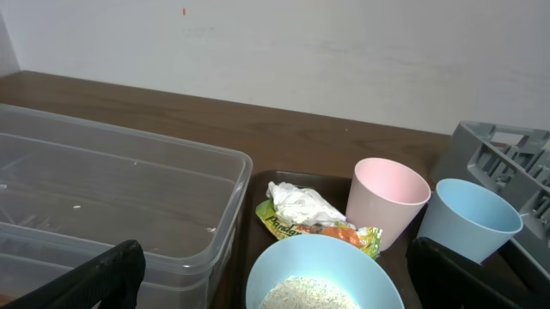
Q: How much should the claw move across and up or down to aim at the rice @ (302, 292)?
A) left by 2.3 centimetres; down by 14.1 centimetres
B) right by 2.3 centimetres; up by 14.1 centimetres
C) left by 2.3 centimetres; up by 14.1 centimetres
D) right by 2.3 centimetres; down by 14.1 centimetres
A: D) right by 2.3 centimetres; down by 14.1 centimetres
Q: Is the gripper going to be short of the rice @ (302, 292) even after moving 6 centimetres in the direction it points?
A) Yes
B) No
A: A) Yes
